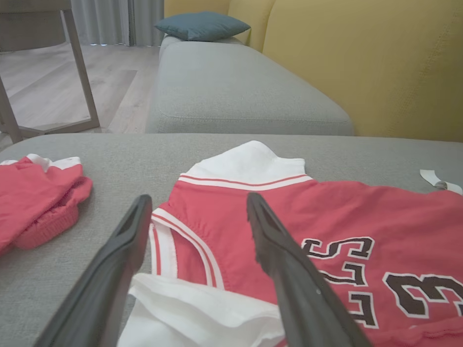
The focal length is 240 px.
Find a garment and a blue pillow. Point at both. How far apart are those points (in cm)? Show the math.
Garment: at (8, 208), depth ≈ 21.5 cm
Blue pillow: at (205, 25), depth ≈ 148.2 cm
Offset across the image ≈ 101.1 cm
Depth offset = 148.2 - 21.5 = 126.7 cm
Distance = √(offset across the image² + depth offset²) = √(101.1² + 126.7²) = 162.1 cm
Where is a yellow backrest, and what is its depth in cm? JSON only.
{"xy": [405, 54], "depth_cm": 53.9}
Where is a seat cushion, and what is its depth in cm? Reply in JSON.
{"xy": [225, 92], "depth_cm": 65.9}
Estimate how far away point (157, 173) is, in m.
0.317
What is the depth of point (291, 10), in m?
1.106
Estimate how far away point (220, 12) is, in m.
2.406
